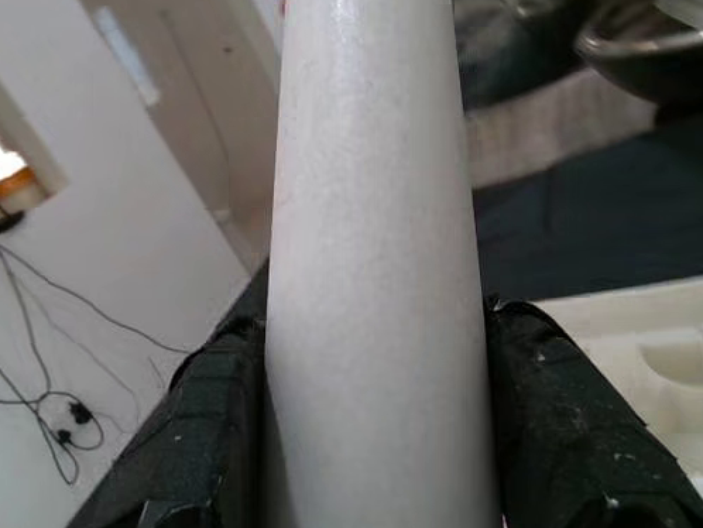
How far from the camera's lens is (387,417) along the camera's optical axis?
75 mm

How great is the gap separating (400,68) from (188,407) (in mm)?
61

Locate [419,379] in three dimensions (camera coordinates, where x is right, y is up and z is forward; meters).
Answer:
(0.009, -0.016, 0.077)

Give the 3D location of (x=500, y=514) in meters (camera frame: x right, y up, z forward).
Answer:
(0.021, -0.035, 0.081)

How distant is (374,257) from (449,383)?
2.0 centimetres

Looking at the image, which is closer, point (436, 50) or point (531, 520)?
point (531, 520)

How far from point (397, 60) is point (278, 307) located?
4.4cm

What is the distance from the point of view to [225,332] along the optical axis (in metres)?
0.09

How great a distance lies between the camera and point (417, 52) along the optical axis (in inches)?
3.72

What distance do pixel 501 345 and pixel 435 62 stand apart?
48 millimetres

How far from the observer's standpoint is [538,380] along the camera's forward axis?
72 mm

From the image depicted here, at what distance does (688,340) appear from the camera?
29.4cm

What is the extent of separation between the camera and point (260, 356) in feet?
0.28

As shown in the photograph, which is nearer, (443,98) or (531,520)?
(531,520)

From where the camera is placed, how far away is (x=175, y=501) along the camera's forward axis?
0.06m

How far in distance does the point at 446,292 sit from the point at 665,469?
3.4 centimetres

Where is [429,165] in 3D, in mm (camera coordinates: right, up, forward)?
(12, 15, 87)

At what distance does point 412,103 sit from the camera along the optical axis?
0.09 metres

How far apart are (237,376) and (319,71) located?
0.05 meters

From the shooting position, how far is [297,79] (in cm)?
9.5
